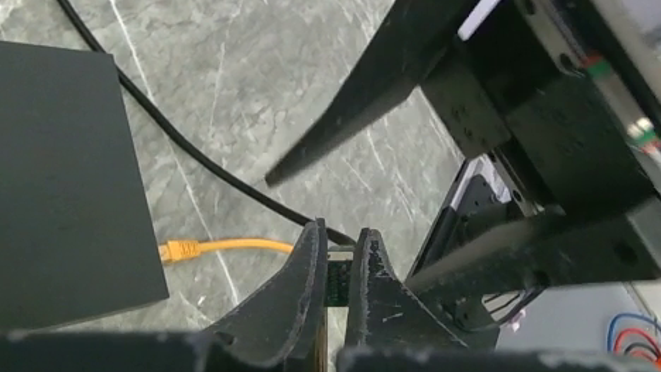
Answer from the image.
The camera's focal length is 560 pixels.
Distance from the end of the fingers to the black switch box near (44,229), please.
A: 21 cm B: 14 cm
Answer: A: 21 cm
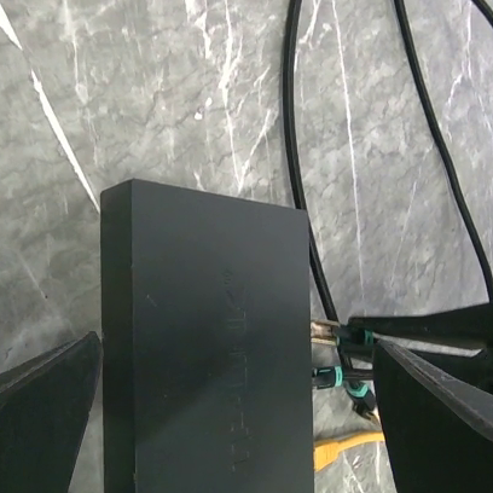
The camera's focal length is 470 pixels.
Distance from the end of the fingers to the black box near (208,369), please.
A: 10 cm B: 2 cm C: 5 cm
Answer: C: 5 cm
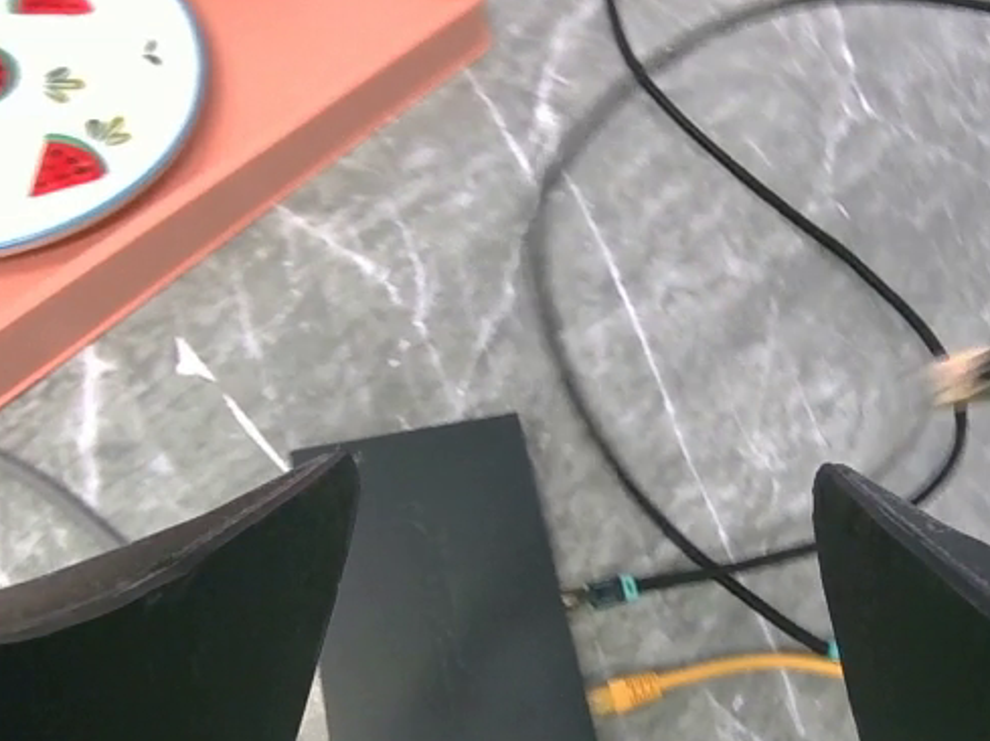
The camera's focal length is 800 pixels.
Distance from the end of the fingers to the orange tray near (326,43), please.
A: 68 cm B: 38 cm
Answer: B: 38 cm
